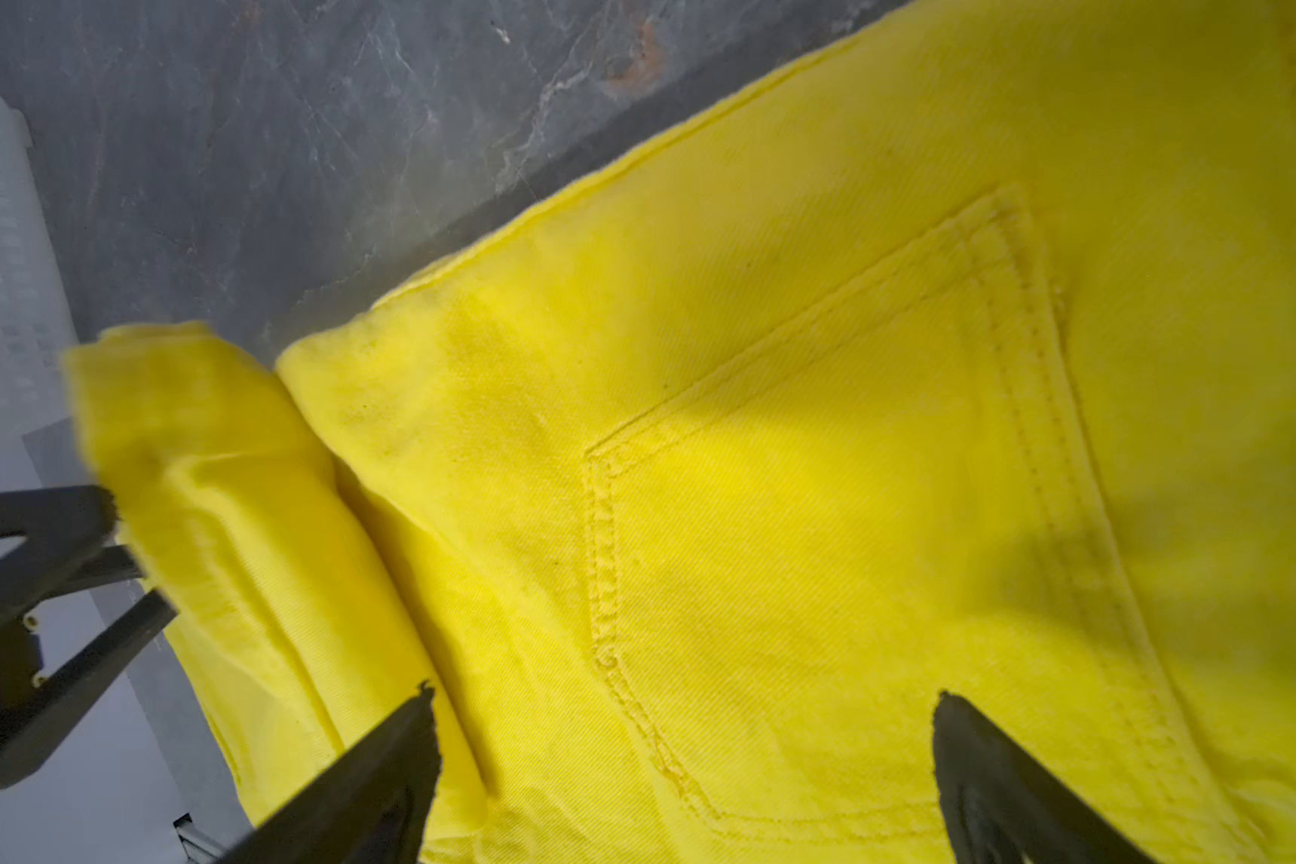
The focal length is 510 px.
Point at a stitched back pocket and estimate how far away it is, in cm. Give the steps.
Location: (849, 525)
Opposite edges: (610, 687), (1104, 519)
Size in the image = sqrt((1104 - 610)^2 + (687 - 519)^2) = 522 px
Real size: about 12.9 cm
Depth = focal length * real size / size in the image = 510 * 12.9 / 522 = 12.6 cm
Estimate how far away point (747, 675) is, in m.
0.139
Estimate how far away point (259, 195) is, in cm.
22.3
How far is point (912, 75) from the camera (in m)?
0.095
